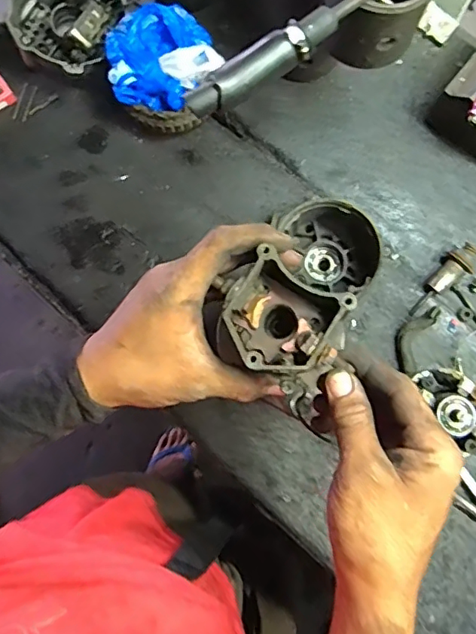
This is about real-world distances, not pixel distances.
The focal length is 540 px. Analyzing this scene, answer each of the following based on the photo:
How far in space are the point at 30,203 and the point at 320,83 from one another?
372mm

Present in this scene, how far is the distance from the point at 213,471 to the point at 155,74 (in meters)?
0.99

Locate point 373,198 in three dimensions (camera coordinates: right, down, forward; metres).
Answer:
(0.156, -0.137, 0.598)

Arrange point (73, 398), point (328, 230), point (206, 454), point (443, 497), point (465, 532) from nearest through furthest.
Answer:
point (443, 497), point (73, 398), point (328, 230), point (465, 532), point (206, 454)

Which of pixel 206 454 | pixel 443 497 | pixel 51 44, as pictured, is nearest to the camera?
pixel 443 497

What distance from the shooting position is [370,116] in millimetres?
614

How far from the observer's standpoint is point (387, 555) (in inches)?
11.65

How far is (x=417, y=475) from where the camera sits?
0.988 feet

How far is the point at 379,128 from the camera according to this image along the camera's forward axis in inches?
24.01

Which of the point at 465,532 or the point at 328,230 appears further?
the point at 465,532

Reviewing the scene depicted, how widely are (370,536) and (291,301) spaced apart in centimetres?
14.4

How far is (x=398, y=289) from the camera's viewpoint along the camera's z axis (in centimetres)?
58.9

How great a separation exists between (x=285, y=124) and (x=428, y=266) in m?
0.23

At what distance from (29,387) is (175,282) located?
0.378ft

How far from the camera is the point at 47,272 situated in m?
0.62

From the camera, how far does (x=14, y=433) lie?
0.36m

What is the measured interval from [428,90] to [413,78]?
25 mm

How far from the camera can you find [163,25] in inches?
21.80

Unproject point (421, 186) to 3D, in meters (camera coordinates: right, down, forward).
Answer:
(0.215, -0.154, 0.603)

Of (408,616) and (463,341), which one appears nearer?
(408,616)

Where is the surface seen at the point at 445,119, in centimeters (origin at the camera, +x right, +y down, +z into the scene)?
(24.0, -22.9, 58.6)

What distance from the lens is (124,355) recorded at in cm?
34.8

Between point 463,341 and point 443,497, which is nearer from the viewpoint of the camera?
point 443,497
